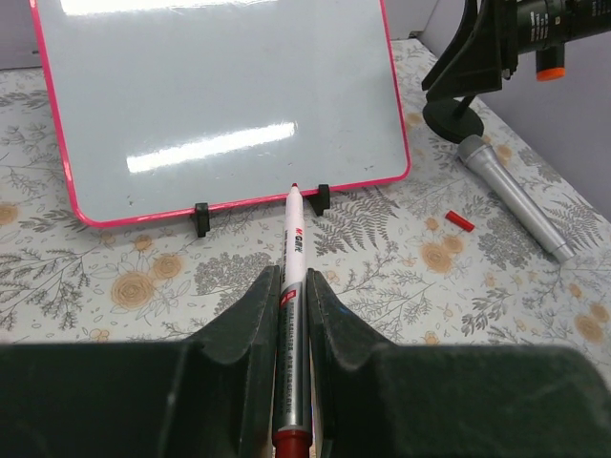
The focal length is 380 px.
### Does point x=429, y=31 appear deeper in the image than point x=201, y=269?
Yep

### distance camera point x=495, y=328
44.9 cm

### Give the range difference of point x=544, y=250 relative to point x=242, y=233.
10.9 cm

### Can you measure point x=201, y=269 to point x=242, y=233?
6.7 cm

### Distance of point x=35, y=75 from the lens?
50.0 cm

